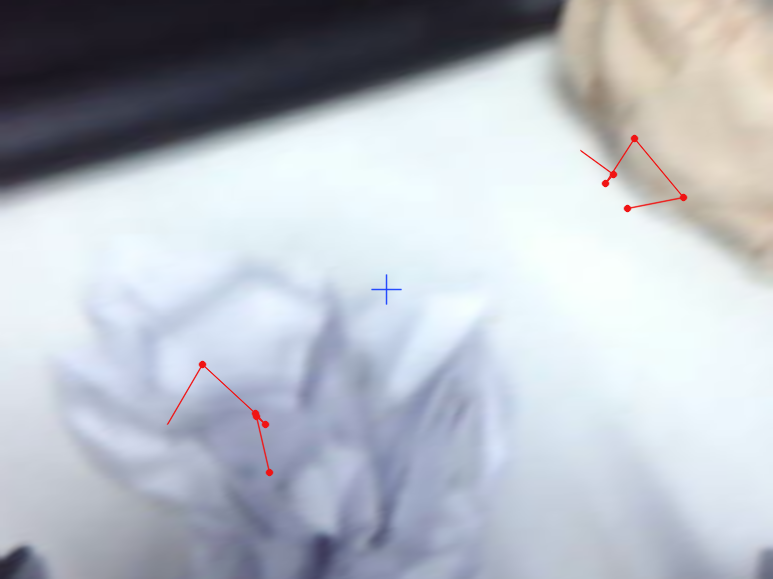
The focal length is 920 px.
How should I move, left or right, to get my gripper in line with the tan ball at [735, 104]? right
